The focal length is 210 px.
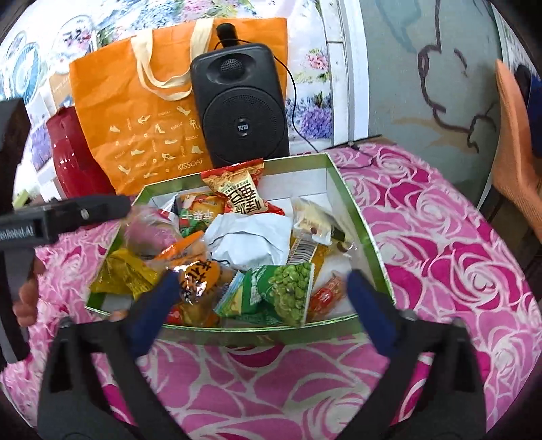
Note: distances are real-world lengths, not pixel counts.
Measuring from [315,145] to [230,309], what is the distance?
1.365 feet

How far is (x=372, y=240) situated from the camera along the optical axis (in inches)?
5.81

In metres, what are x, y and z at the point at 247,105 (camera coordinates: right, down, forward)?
(-0.019, -0.145, 0.255)

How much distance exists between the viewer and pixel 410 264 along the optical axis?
0.190 meters

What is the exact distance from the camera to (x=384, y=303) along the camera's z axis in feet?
0.241

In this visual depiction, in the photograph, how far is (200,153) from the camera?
0.384m

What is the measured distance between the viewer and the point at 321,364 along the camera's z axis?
0.139 meters

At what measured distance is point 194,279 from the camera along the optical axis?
14.8 cm

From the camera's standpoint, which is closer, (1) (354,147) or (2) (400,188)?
(2) (400,188)

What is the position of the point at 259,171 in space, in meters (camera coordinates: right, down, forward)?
(-0.003, -0.054, 0.263)

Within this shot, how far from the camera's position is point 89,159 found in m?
0.326

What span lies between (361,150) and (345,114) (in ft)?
0.300

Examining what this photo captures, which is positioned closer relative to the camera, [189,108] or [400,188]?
[400,188]

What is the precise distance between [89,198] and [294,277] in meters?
0.153

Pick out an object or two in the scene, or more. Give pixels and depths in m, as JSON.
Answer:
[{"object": "green pea packet", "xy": [281, 294], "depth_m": 0.124}, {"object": "green-rimmed cardboard box", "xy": [352, 210], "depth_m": 0.190}]

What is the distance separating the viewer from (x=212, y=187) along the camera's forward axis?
26.5cm

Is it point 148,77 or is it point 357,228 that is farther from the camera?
point 148,77

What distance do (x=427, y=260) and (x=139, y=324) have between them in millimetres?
273
